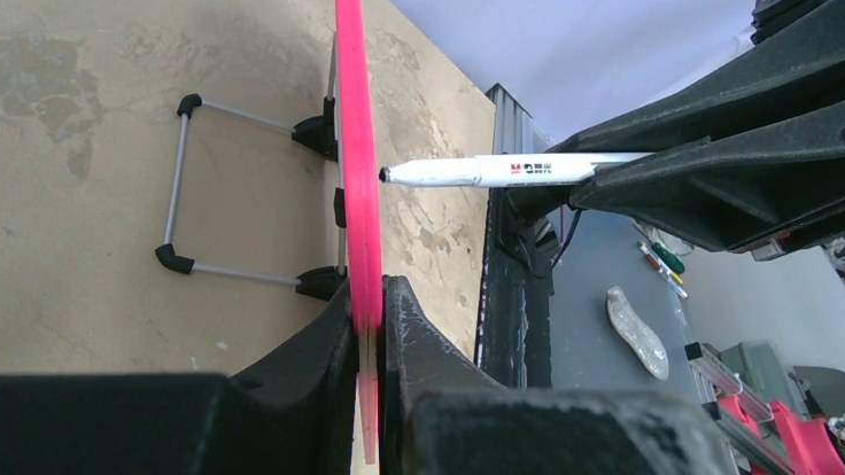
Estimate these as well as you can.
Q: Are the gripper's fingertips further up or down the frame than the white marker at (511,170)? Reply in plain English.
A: The gripper's fingertips are further down in the frame.
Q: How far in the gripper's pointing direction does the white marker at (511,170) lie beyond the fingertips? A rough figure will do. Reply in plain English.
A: Along the gripper's pointing direction, the white marker at (511,170) lies ahead of the fingertips by 3 centimetres.
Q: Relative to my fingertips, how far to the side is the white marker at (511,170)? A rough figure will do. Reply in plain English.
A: Measured left/right from the fingertips, the white marker at (511,170) sits 4 centimetres to the right.
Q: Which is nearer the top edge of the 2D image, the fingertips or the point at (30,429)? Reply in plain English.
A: The fingertips are closer to the top edge than the point at (30,429).
